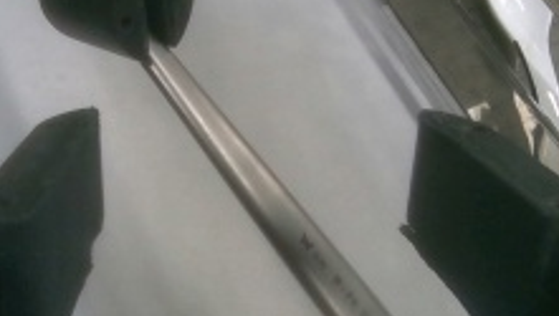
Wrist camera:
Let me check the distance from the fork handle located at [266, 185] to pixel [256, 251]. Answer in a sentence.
Taking depth into account, the fork handle located at [266, 185] and pixel [256, 251] are 7.8 cm apart.
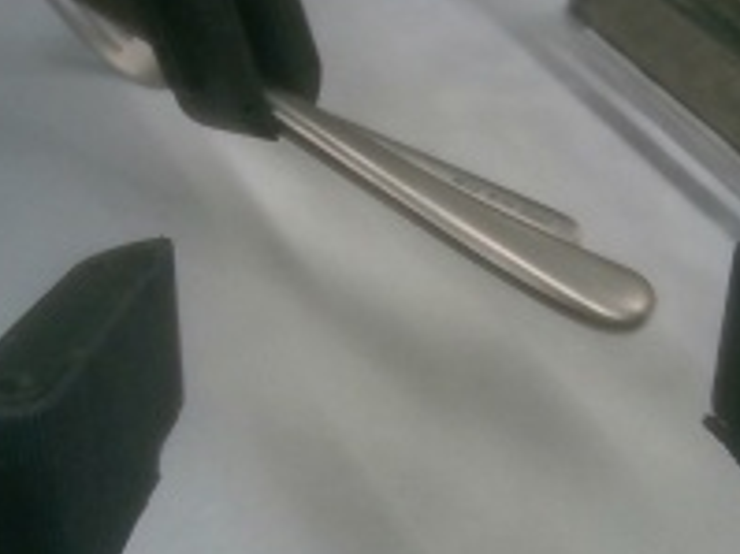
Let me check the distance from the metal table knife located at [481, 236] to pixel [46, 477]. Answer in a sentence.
Taking depth into account, the metal table knife located at [481, 236] and pixel [46, 477] are 12.0 cm apart.
